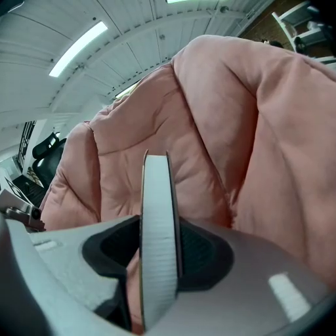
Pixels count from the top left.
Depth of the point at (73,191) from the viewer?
24.9 centimeters.
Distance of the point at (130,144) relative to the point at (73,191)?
26.6 centimeters.
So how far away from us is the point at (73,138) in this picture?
29.5 centimeters.
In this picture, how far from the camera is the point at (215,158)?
15.7 centimeters.
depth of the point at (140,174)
25.5 centimeters.
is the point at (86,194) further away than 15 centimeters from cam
Yes.
